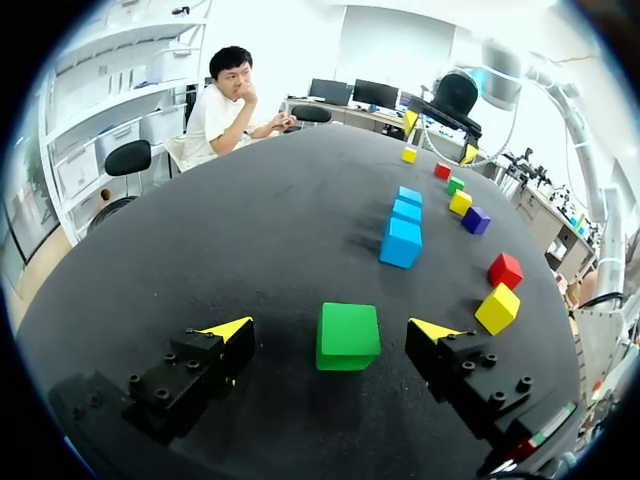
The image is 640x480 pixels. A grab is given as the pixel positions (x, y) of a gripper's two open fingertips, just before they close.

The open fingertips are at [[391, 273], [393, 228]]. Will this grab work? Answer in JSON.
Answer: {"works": true}

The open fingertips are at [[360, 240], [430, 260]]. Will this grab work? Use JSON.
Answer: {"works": true}

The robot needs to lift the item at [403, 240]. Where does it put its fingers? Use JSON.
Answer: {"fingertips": [[370, 241], [421, 257]]}

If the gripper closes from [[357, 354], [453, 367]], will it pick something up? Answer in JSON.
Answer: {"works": false, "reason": "finger_hits_object"}

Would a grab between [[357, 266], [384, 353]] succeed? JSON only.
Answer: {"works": false, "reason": "slips"}

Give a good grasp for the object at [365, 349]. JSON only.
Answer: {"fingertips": [[297, 342], [382, 345]]}

